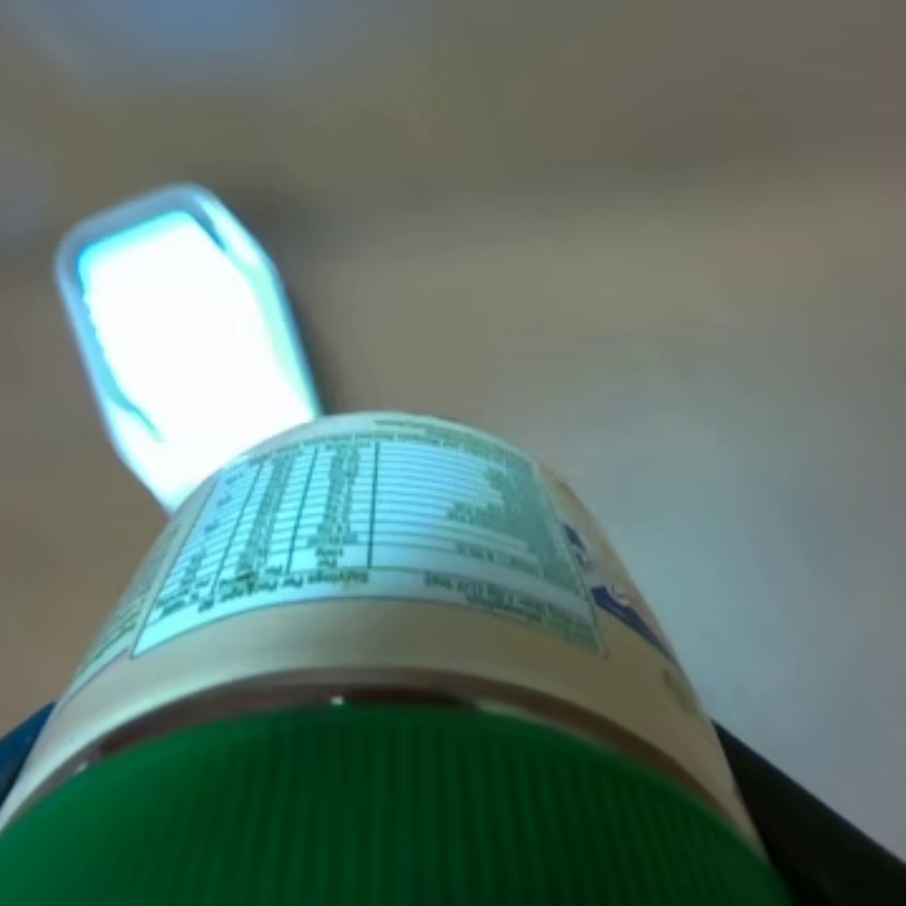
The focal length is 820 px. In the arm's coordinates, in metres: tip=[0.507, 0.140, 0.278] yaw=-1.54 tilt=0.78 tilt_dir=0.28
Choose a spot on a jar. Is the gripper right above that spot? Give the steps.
Jar: pixel (368, 567)
Spot straight below the gripper: (383, 749)
Gap right in the image ~ 0.005 m
Gap up in the image ~ 0.017 m
Image right, in the arm's axes = (cos(yaw), sin(yaw)) = (cos(-1.54), sin(-1.54)) = (0.031, -1.000)
Image up, in the arm's axes = (-sin(yaw), cos(yaw)) = (1.000, 0.031)
Move = gap right * image right + gap up * image up = 0.005 * (0.031, -1.000) + 0.017 * (1.000, 0.031) = (0.017, -0.004) m
Target = tip + move = (0.507, 0.140) + (0.017, -0.004) = (0.524, 0.136) m
Length of the move = sqrt(0.017**2 + (-0.004)**2) = 0.017 m
Lined up (within 0.02 m)? 0.017 < 0.02, so yes
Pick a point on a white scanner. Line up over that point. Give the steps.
White scanner: pixel (184, 318)
Spot straight below the gripper: (383, 749)
Gap right in the image ~ -0.150 m
Gap up in the image ~ 0.181 m
Image right, in the arm's axes = (cos(yaw), sin(yaw)) = (cos(-1.54), sin(-1.54)) = (0.031, -1.000)
Image up, in the arm's axes = (-sin(yaw), cos(yaw)) = (1.000, 0.031)
Move = gap right * image right + gap up * image up = -0.150 * (0.031, -1.000) + 0.181 * (1.000, 0.031) = (0.176, 0.156) m
Target = tip + move = (0.507, 0.140) + (0.176, 0.156) = (0.683, 0.296) m
Length of the move = sqrt(0.176**2 + 0.156**2) = 0.235 m
Already lined up (within 0.02 m)? 0.235 >= 0.02, so no
